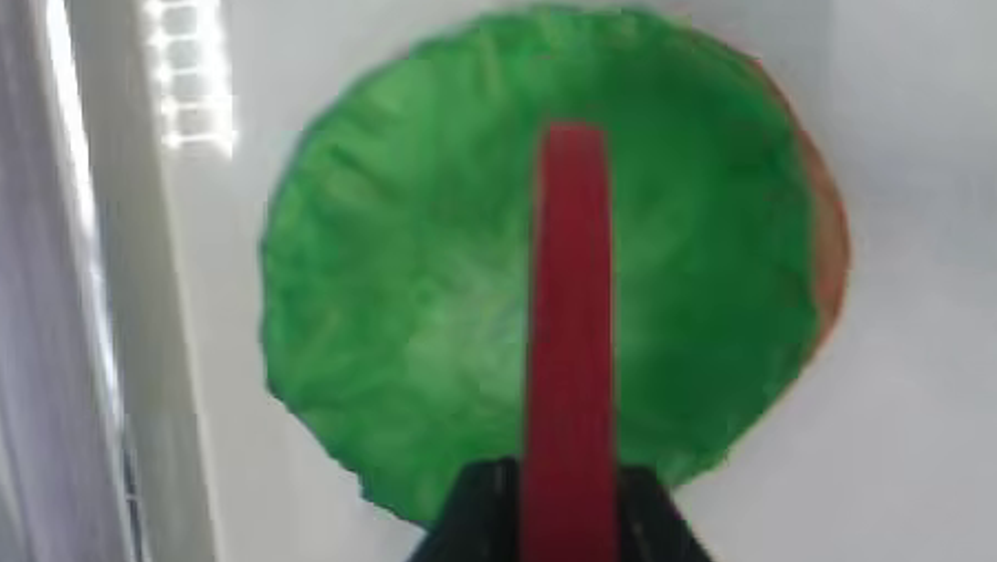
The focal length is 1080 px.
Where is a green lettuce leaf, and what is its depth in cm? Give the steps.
Pixel: (418, 284)
Opposite edges: (263, 301), (823, 207)
Span in pixels = sqrt((823 - 263)**2 + (301 - 207)**2) = 568 px
Real span ~ 11.9 cm
Distance from the camera = focal length * real span / span in pixels = 1080 * 11.9 / 568 = 22.6 cm
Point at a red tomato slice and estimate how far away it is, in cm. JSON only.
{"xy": [569, 352], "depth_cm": 10.0}
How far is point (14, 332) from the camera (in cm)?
24.2
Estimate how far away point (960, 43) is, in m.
0.24
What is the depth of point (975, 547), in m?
0.28
